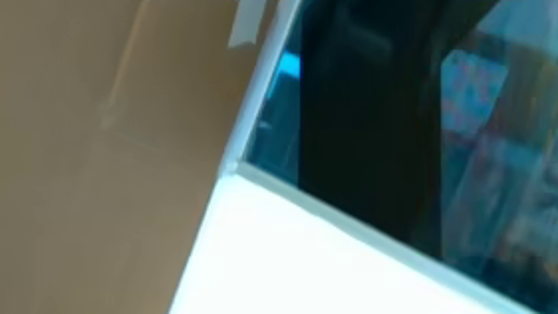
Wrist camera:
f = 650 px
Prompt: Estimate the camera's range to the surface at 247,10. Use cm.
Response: approximately 77.7 cm

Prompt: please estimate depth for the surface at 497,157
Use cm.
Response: approximately 72.3 cm

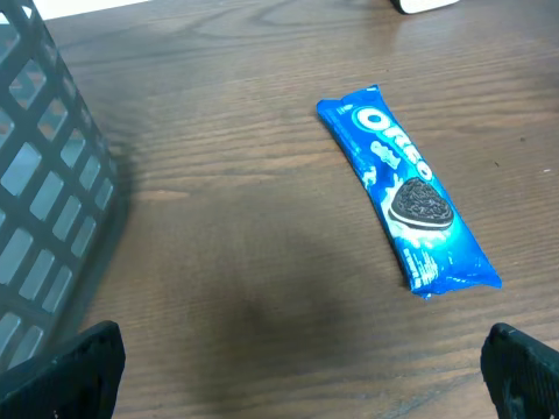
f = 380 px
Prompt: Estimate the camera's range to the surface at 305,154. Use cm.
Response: approximately 33.2 cm

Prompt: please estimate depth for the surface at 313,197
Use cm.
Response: approximately 30.5 cm

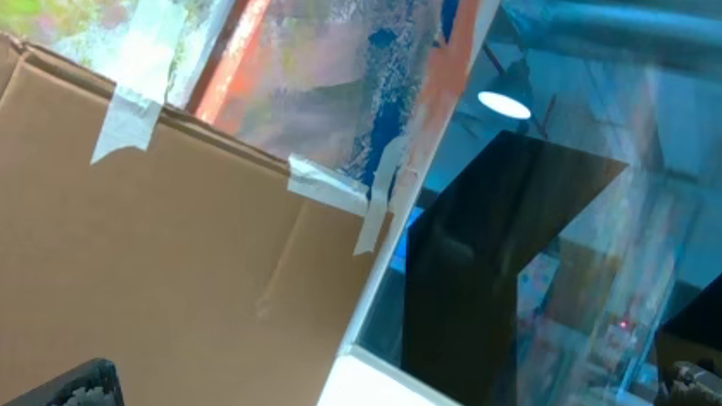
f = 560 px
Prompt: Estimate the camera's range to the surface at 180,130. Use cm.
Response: approximately 57.2 cm

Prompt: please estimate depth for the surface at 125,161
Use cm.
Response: approximately 53.7 cm

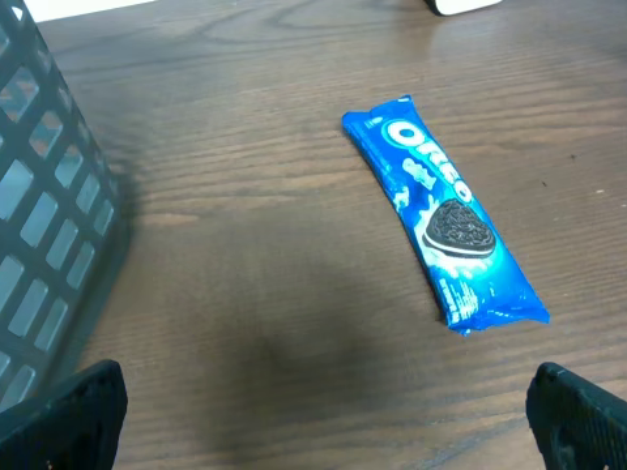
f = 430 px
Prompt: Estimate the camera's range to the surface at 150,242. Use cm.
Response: approximately 31.0 cm

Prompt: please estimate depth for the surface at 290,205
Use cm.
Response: approximately 31.7 cm

